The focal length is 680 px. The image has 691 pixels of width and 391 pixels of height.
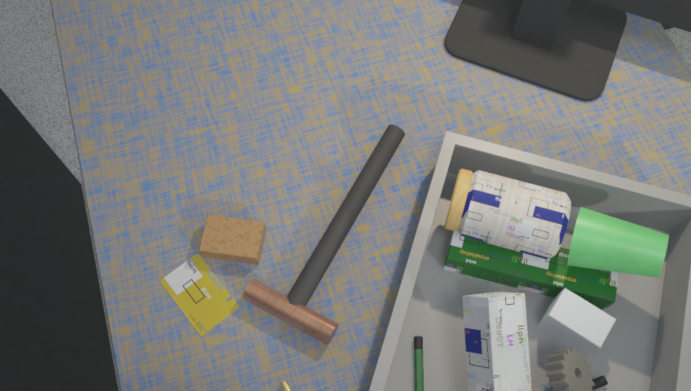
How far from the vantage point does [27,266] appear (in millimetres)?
1256

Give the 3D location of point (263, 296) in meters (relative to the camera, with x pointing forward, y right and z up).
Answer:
(0.765, -0.092, -0.113)

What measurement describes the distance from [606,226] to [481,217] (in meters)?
0.128

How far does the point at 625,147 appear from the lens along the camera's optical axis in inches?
34.18

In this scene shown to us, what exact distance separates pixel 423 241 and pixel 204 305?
10.38 inches

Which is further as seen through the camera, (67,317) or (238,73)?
(67,317)

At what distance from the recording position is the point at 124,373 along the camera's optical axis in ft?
2.487

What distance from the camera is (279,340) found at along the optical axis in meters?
0.771

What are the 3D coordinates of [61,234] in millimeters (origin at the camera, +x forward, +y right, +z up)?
(1517, -630, -86)

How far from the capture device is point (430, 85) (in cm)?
91.1

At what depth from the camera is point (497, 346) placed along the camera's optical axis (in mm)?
637

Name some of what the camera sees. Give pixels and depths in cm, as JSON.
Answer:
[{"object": "gear", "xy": [569, 371], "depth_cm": 67.2}, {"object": "jar", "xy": [508, 213], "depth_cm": 71.2}]

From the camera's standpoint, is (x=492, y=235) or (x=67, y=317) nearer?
(x=492, y=235)

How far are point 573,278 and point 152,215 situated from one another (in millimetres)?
499

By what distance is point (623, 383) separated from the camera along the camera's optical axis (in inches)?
29.25

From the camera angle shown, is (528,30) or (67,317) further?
(67,317)

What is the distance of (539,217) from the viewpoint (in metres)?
0.707

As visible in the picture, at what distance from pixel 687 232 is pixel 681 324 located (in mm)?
113
